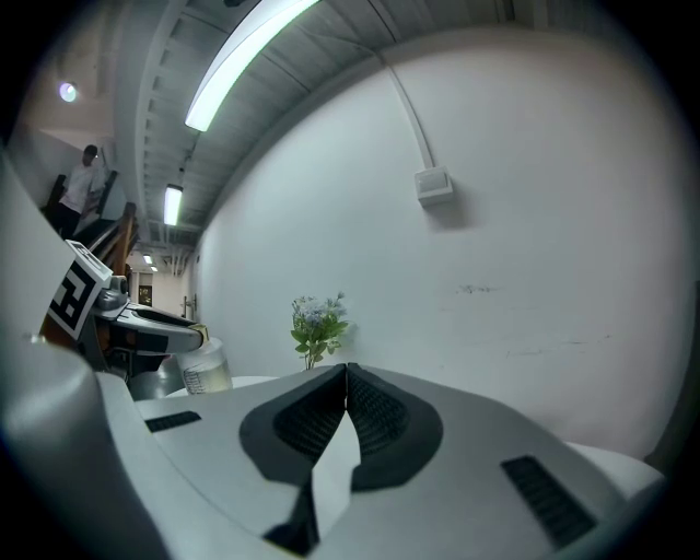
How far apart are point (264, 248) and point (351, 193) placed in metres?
0.58

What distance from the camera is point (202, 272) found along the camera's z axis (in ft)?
6.60

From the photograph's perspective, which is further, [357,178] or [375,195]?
[357,178]

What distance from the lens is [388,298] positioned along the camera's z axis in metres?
0.43

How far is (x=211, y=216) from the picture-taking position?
1.97 m

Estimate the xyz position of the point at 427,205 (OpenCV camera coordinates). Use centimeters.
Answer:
(19.2, -18.8, 37.1)

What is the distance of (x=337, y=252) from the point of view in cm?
53.3

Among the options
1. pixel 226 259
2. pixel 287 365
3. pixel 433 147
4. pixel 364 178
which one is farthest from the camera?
pixel 226 259

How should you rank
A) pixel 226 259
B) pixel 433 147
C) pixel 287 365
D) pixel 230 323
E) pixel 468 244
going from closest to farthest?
pixel 468 244
pixel 433 147
pixel 287 365
pixel 230 323
pixel 226 259

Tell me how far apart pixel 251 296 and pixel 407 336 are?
2.904ft

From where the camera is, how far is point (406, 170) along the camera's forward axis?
408 millimetres

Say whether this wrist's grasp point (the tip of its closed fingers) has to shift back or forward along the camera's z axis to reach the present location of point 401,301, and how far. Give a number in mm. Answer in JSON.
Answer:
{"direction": "forward", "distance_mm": 299}

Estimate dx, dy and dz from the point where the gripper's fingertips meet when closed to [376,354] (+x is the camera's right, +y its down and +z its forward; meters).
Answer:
(0.081, 0.155, 0.326)

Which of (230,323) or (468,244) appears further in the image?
(230,323)

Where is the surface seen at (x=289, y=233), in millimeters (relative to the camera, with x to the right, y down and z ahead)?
(-271, -208, 697)

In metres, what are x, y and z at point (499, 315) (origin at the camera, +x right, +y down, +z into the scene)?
(0.316, 0.075, 0.277)

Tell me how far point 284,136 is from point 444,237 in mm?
1209

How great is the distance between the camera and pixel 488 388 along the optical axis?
266 mm

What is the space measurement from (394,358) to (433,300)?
0.597ft

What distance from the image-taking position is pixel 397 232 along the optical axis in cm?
42.1

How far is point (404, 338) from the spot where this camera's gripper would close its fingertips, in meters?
0.34

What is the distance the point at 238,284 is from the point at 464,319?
1.24 metres

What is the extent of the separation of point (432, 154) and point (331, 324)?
20.70 inches

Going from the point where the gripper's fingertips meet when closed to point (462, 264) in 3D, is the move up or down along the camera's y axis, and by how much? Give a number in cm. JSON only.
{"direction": "up", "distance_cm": 8.9}

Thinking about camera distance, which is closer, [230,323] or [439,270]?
[439,270]

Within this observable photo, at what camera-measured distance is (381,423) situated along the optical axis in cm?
6.9

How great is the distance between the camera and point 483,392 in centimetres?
27.0
